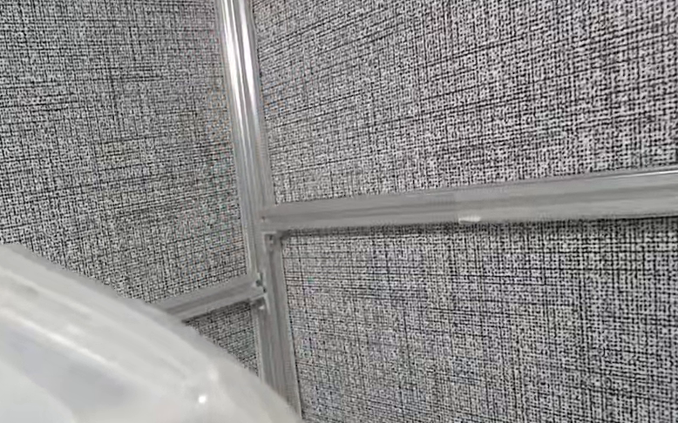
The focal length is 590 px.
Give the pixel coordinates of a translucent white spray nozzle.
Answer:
[70,386]

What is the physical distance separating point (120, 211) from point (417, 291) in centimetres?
36.0

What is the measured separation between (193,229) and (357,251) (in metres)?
0.211

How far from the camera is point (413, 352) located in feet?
2.367

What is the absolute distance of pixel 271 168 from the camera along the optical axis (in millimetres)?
831

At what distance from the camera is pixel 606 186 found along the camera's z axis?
0.550m

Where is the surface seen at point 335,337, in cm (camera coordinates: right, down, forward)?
(-0.9, 15.8, 79.7)

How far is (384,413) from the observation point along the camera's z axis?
29.83 inches

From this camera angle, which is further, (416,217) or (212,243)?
(212,243)

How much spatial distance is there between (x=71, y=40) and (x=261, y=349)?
0.460 metres

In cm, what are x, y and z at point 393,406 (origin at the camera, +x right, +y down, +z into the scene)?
(6.3, 22.8, 74.7)

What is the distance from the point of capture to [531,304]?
630 mm

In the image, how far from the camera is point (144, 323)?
80 millimetres

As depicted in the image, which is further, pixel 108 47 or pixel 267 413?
pixel 108 47

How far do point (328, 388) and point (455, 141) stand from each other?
0.351 m

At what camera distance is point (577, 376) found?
0.612 m

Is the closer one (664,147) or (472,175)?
(664,147)

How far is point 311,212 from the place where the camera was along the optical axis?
2.524 feet
